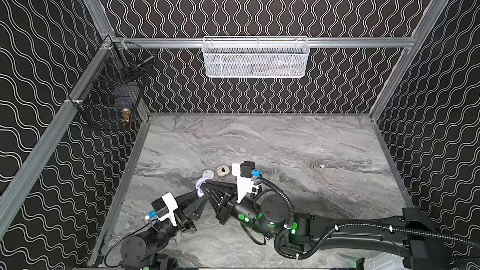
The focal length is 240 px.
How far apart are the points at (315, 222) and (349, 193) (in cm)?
50.5
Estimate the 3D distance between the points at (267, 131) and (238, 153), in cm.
18.5
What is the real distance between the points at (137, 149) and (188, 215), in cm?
69.4
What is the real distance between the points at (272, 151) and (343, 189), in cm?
33.5
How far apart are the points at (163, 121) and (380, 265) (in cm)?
105.5
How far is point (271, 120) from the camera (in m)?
1.213
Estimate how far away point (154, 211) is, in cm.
51.2
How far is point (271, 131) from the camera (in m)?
1.165
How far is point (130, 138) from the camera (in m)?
1.139
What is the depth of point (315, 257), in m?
0.811
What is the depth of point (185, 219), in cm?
57.1
